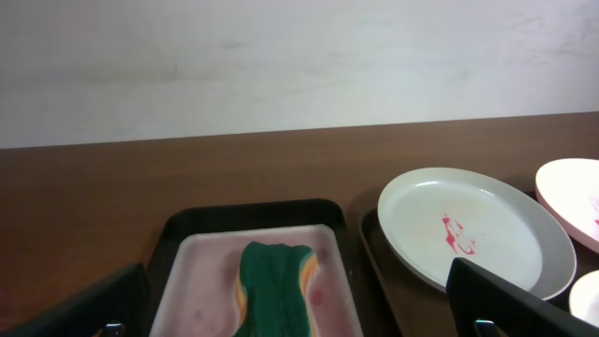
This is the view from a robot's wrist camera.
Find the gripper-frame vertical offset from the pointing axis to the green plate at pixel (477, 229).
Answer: Down 136 millimeters.
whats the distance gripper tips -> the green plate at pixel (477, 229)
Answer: 313 millimeters.
